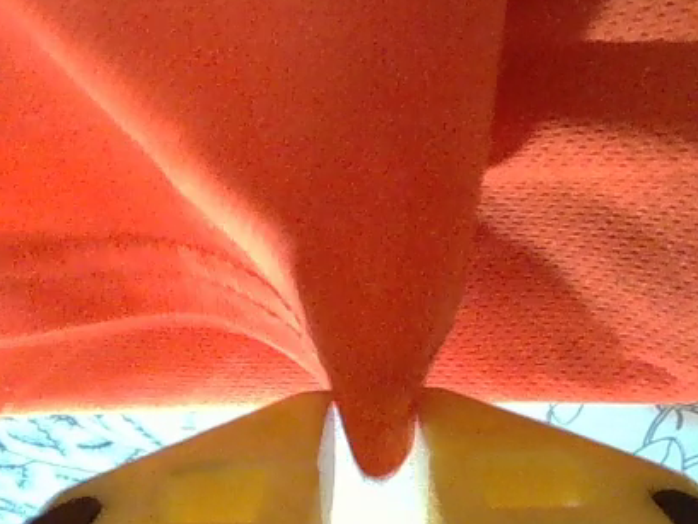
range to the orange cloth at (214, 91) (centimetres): 9.4
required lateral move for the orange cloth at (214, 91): left
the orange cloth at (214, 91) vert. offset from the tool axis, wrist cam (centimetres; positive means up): +4.2
